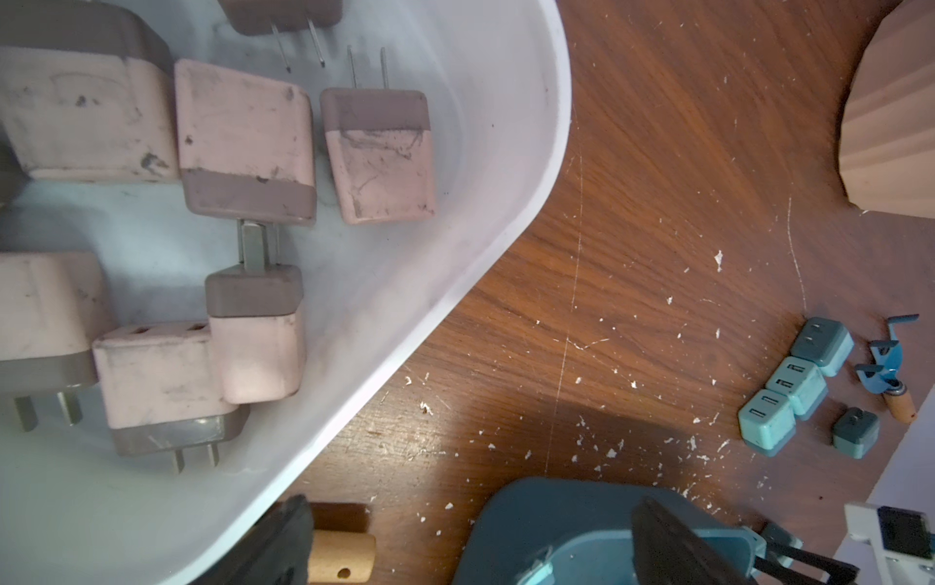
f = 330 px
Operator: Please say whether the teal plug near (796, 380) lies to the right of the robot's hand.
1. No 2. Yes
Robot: 2
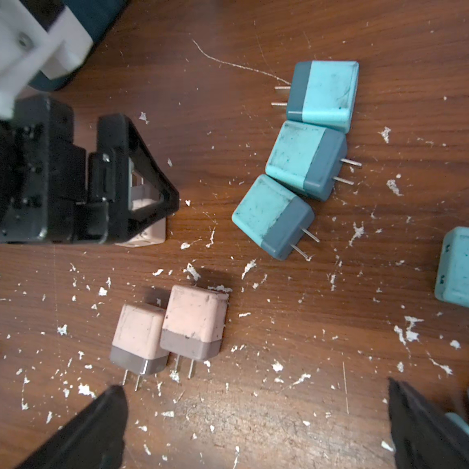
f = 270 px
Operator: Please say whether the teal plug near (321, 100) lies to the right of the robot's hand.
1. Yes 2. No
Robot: 1
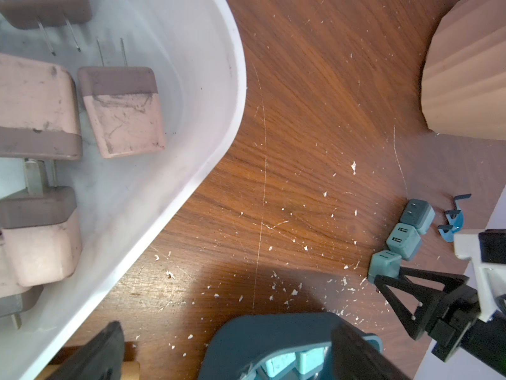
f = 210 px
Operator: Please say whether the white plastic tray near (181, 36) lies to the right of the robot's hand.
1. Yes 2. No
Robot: 2
